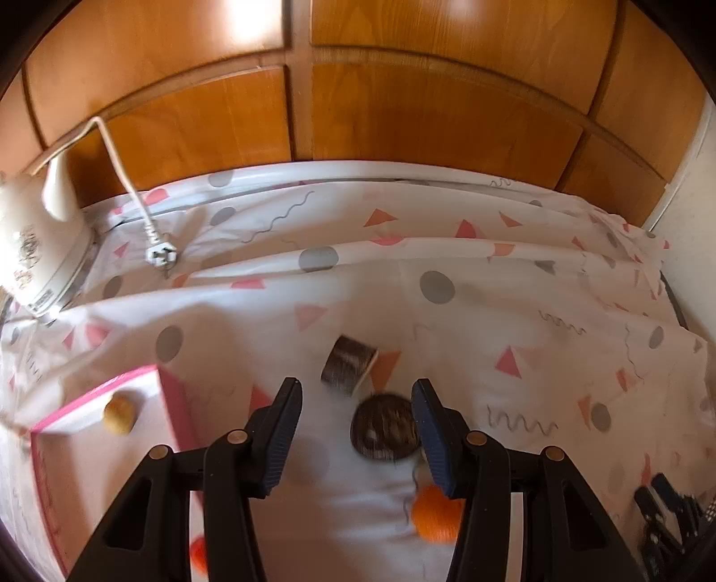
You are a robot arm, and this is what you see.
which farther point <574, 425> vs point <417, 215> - point <417, 215>
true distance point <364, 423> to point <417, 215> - 21.2 cm
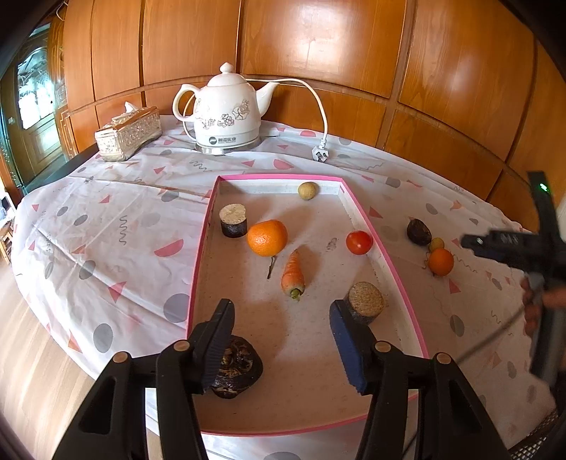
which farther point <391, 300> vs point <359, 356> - point <391, 300>
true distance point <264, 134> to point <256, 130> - 6.8 cm
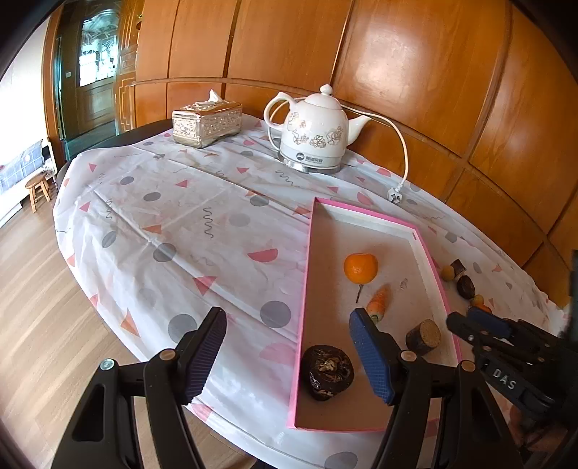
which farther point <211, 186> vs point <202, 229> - point <211, 186>
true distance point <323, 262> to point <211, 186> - 23.4 cm
